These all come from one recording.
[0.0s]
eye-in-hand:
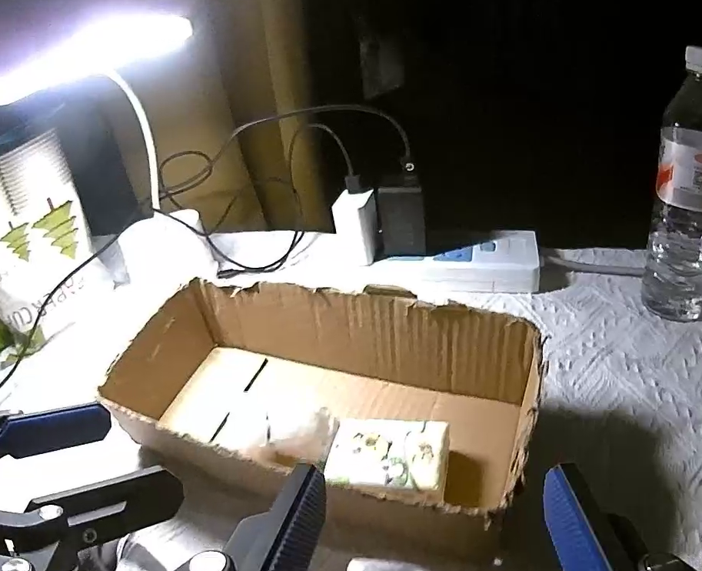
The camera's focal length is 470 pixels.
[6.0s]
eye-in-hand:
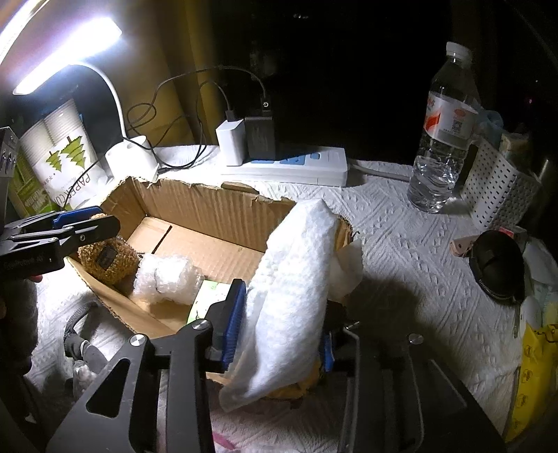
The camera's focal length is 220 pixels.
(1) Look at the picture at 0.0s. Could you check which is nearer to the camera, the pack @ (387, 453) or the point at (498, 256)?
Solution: pack @ (387, 453)
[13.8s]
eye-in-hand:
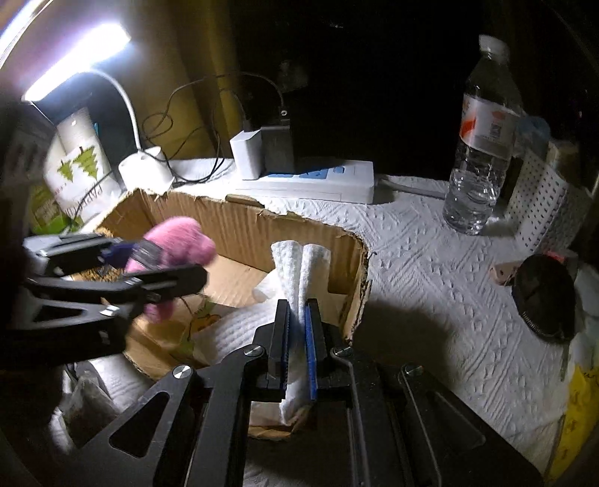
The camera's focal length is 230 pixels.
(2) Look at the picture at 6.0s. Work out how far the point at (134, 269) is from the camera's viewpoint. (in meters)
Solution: 0.200
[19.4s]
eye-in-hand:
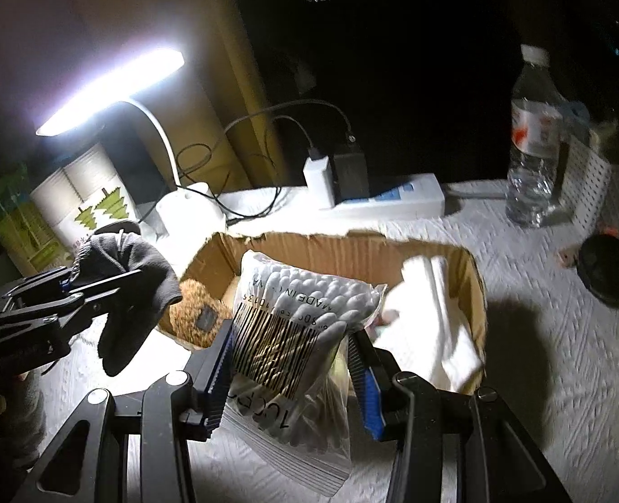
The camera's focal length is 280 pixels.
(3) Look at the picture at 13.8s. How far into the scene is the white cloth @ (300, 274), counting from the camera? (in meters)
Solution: 0.125
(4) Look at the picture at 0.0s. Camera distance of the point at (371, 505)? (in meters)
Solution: 0.195
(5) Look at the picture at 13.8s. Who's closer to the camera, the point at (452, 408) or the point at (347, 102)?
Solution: point at (452, 408)
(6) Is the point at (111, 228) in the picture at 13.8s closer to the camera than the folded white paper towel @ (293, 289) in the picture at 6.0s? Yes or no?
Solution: No
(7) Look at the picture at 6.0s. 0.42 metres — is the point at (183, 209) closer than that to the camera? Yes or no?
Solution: Yes
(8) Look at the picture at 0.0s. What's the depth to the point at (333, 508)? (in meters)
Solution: 0.220
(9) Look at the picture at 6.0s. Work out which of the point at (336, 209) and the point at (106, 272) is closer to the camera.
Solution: point at (106, 272)
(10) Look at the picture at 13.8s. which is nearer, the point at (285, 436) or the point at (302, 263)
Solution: point at (285, 436)
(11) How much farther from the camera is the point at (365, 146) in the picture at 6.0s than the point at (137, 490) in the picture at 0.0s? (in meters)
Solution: 0.212
